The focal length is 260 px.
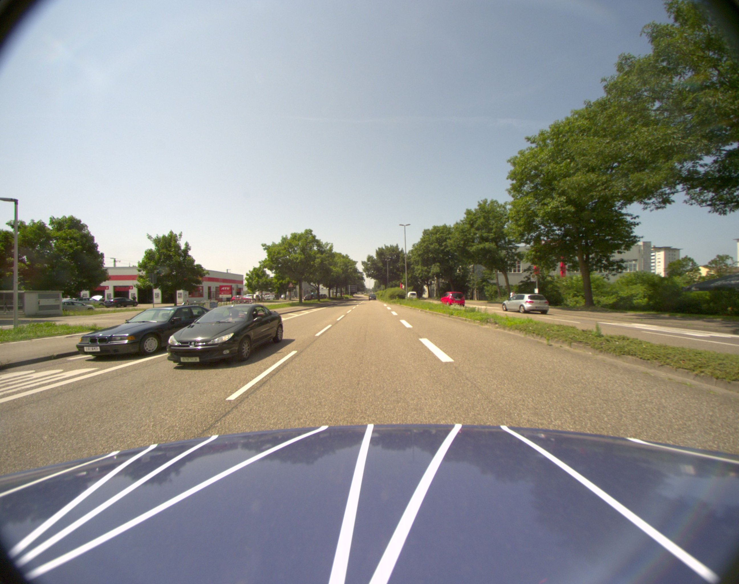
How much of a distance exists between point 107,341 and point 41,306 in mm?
18778

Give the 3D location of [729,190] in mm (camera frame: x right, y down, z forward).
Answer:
(17937, -5228, 12999)

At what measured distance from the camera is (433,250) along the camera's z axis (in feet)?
173

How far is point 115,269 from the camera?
48.9 meters

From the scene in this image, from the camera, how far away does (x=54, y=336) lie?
1019cm

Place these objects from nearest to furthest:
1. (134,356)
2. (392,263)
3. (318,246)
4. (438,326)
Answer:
(134,356), (438,326), (318,246), (392,263)

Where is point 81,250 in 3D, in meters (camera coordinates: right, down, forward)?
(-26.79, -4.11, 24.05)

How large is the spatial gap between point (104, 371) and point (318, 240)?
33.5m

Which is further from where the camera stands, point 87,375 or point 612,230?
point 612,230

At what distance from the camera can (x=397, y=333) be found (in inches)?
418

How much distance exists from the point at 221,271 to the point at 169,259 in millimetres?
35960

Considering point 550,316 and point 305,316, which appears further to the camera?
point 305,316

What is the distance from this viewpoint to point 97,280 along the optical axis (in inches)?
992

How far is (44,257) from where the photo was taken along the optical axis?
22923 mm

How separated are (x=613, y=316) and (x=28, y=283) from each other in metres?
45.5

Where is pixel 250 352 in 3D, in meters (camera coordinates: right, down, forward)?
(-3.14, 1.49, 6.77)

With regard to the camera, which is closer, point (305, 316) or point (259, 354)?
point (259, 354)

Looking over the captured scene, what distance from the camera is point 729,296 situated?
1589cm

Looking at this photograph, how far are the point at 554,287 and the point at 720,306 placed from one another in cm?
1698

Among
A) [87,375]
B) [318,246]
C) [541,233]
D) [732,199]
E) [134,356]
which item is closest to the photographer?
[87,375]

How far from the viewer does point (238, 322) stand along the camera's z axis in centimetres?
702

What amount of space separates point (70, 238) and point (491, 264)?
1768 inches

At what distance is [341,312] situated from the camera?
22675mm
